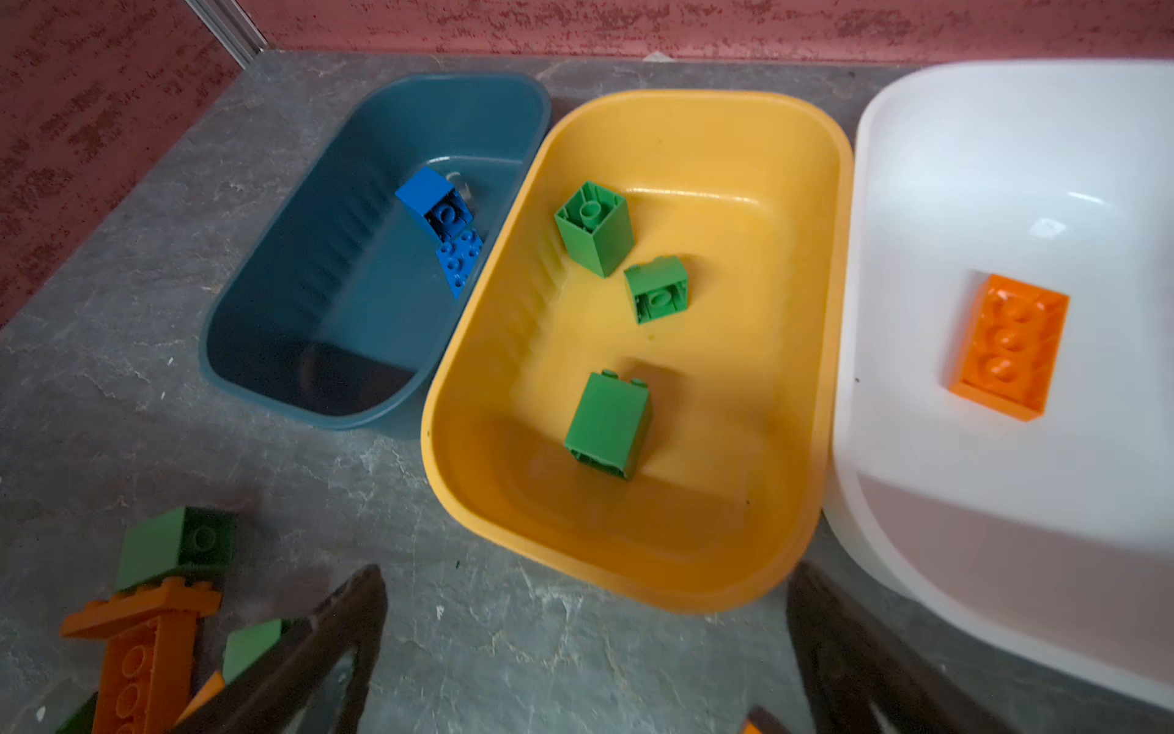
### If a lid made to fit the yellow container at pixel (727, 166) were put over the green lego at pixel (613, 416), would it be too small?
No

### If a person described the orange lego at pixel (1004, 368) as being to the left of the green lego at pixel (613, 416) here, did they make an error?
Yes

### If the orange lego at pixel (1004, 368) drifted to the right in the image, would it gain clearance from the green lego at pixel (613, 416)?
Yes

